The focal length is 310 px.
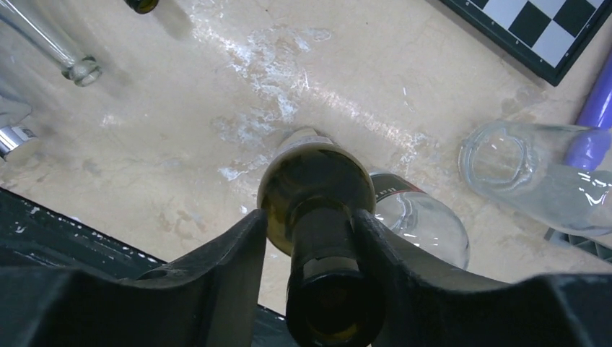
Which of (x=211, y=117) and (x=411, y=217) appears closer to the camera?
(x=411, y=217)

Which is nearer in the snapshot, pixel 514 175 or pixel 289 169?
pixel 289 169

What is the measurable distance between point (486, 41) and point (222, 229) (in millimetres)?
383

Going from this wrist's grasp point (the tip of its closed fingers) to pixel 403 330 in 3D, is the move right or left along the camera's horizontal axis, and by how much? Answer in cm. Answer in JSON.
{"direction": "right", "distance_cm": 2.2}

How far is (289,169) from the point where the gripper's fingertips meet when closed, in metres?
0.04

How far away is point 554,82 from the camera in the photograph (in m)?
0.35

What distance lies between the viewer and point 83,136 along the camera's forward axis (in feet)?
1.17

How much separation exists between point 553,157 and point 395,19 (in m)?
0.23

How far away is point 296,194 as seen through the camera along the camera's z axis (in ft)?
0.54

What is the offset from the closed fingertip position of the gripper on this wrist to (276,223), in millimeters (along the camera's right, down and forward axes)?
(-17, -2, 21)

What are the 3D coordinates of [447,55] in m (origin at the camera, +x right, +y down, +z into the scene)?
(0.156, -0.141, 0.358)

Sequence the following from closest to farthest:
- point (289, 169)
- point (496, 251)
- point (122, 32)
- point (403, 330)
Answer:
point (403, 330), point (289, 169), point (122, 32), point (496, 251)

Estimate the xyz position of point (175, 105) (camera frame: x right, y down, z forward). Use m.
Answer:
(-0.155, -0.082, 0.355)

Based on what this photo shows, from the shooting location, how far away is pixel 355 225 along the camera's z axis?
0.439ft

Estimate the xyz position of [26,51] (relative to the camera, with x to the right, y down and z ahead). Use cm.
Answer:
(-30.8, -13.6, 33.4)

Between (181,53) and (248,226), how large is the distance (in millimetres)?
296

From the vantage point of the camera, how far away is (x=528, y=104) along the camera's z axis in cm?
37.5

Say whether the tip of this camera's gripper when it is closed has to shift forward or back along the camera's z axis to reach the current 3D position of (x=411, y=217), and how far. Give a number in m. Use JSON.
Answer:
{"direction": "forward", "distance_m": 0.097}

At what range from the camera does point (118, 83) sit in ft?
1.14

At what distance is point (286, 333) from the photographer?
42.1 cm

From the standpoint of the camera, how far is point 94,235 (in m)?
0.38

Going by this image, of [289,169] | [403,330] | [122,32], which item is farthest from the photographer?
[122,32]

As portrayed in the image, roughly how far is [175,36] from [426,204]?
310 mm

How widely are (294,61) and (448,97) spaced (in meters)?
0.19

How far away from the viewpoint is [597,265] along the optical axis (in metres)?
0.43

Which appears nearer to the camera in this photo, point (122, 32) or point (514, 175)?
point (122, 32)

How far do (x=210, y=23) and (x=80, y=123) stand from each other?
7.37 inches
